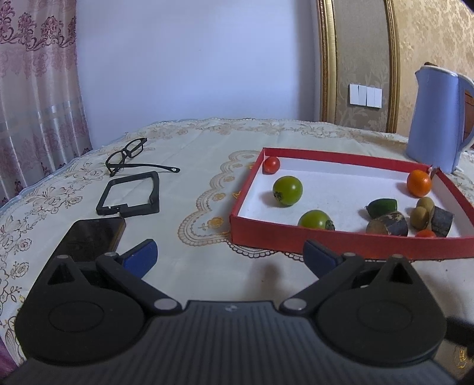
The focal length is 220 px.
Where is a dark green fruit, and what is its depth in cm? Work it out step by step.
Location: (287, 187)
Edges: (277, 179), (298, 200)
Span in the image = sqrt((298 - 277)^2 + (200 - 179)^2) = 30 px
Real span ≈ 3.3 cm
Distance from the camera = focal length * real span / span in the image = 220 * 3.3 / 30 = 24.2 cm
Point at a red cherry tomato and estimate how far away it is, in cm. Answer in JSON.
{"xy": [272, 162], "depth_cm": 32.5}
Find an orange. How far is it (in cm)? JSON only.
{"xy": [418, 181], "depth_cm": 23.4}
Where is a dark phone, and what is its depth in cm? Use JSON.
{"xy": [89, 238], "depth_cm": 20.3}
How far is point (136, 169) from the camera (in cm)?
38.5
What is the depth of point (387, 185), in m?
0.28
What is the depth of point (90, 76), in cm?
90.3
